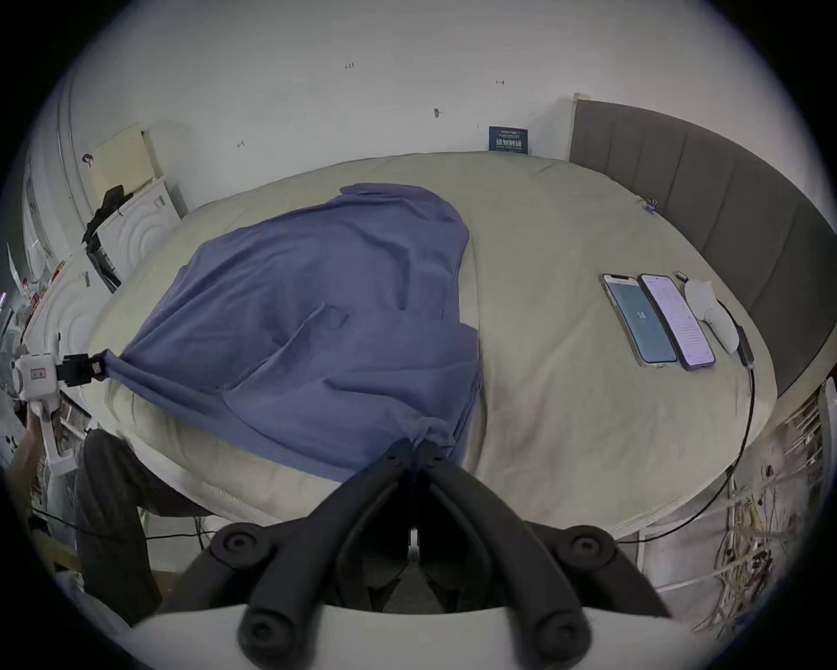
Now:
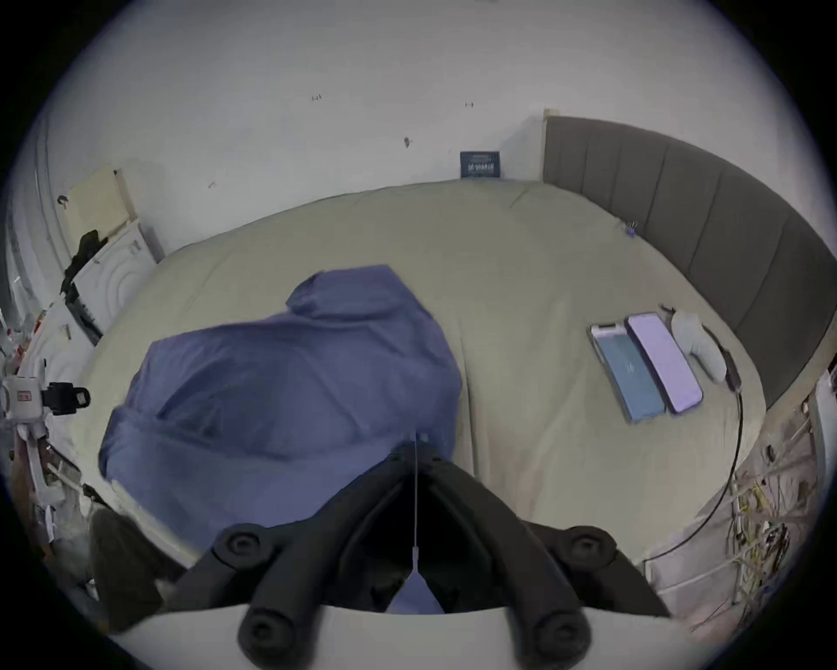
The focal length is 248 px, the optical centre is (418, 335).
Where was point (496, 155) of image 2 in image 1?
[524, 132]
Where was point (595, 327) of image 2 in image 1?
[608, 276]
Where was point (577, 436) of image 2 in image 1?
[586, 364]
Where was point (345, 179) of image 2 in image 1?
[373, 145]
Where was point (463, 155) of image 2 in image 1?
[492, 129]
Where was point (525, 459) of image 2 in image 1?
[531, 376]
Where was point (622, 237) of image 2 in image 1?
[641, 212]
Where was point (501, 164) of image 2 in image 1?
[529, 141]
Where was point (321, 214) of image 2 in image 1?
[347, 173]
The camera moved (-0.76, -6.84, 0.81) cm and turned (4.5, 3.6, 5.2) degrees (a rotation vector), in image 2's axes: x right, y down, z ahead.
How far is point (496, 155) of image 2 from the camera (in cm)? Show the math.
In image 1: (524, 132)
Lens distortion: too large to triangulate
Depth by eye: about 85.1 cm
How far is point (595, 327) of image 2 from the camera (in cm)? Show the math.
In image 1: (608, 276)
Lens distortion: too large to triangulate
Depth by eye: about 27.6 cm
